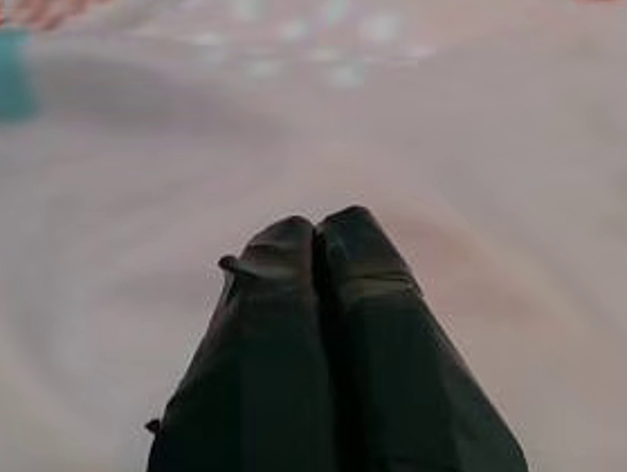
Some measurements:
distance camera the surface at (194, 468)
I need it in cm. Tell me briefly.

Its depth is about 7.1 cm.

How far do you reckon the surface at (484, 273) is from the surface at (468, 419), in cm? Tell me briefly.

About 9.0 cm.

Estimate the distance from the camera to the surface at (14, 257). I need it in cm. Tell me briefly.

Estimated at 17.6 cm.

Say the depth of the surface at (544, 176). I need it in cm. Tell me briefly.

About 17.9 cm.

